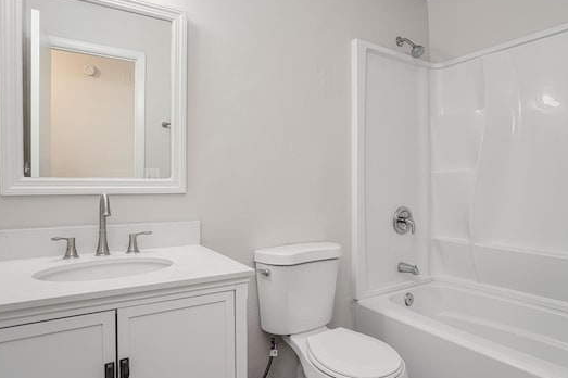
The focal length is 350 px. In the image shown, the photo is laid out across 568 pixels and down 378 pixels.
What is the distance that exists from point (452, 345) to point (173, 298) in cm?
122

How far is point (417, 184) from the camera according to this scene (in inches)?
94.3

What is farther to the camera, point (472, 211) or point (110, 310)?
point (472, 211)

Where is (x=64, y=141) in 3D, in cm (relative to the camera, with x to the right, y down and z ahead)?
(-83, -18, 137)

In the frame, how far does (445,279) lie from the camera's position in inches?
91.9

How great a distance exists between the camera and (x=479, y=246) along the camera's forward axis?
2.14m

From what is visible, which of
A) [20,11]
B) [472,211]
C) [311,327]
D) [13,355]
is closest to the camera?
[13,355]

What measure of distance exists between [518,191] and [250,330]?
5.61 feet

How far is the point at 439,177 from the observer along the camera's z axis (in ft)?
7.84

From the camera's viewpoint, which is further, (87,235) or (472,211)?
(472,211)

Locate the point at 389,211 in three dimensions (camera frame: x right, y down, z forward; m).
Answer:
(0.69, 0.14, 2.25)

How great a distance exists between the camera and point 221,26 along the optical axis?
166cm

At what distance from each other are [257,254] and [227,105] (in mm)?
733

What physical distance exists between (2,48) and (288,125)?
1183 millimetres

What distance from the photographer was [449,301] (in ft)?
7.34

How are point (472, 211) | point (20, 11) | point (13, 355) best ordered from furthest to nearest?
point (472, 211) → point (20, 11) → point (13, 355)

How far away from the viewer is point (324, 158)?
78.5 inches

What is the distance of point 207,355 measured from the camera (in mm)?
1106

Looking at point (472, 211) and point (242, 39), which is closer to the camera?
point (242, 39)

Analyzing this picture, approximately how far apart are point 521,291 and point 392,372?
1.17m

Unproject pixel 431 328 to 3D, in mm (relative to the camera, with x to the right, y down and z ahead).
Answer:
(701, 659, 1631)

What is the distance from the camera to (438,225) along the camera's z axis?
2403mm

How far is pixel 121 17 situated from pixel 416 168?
6.34 ft
